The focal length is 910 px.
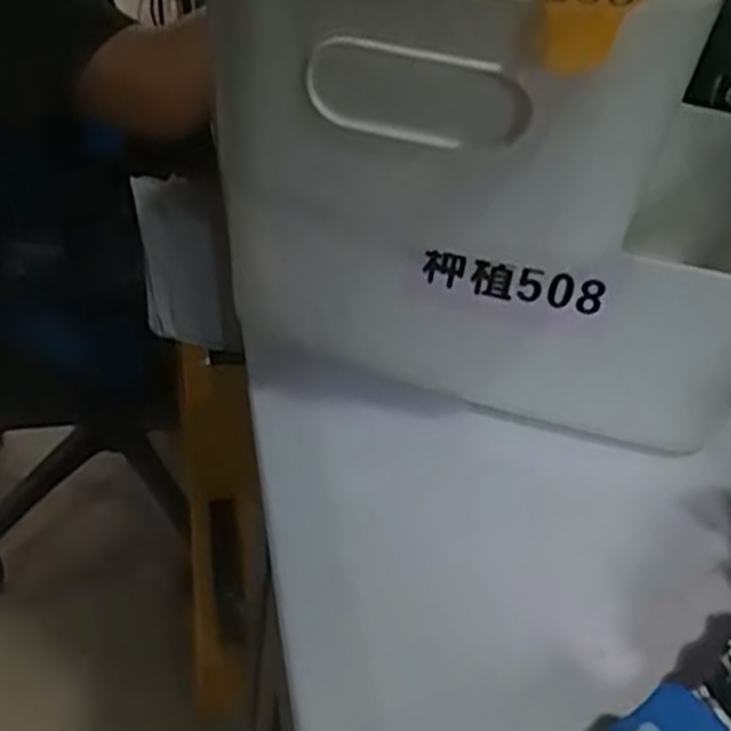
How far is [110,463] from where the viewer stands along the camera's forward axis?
1376mm

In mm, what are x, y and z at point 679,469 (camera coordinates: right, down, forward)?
(158, 52, 474)

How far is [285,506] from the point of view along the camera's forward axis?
0.469 meters

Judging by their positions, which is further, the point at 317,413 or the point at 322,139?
the point at 317,413

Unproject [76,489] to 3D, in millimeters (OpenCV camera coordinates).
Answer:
(-435, 186, 1354)

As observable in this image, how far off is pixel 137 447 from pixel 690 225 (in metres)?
1.011

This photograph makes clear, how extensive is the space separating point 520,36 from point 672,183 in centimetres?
28.8

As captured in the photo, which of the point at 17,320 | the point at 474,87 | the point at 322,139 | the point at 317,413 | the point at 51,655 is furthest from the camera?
the point at 51,655

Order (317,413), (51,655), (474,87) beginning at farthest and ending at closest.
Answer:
(51,655), (317,413), (474,87)

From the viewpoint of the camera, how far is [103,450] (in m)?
1.359

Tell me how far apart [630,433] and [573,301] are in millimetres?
90

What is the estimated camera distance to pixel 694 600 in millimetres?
413

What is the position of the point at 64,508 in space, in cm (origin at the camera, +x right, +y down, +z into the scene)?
(-45.3, 21.5, 135.3)

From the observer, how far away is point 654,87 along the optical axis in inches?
12.91

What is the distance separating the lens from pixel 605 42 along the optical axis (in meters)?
0.293

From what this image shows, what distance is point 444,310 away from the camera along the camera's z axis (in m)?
0.458

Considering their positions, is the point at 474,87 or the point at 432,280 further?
the point at 432,280

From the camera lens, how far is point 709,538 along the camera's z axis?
0.441 metres

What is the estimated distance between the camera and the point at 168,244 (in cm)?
64.1

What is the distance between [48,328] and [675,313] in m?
0.780

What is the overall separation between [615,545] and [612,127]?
20.2 centimetres

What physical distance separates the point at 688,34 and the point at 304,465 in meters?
0.271

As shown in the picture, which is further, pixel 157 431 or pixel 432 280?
pixel 157 431
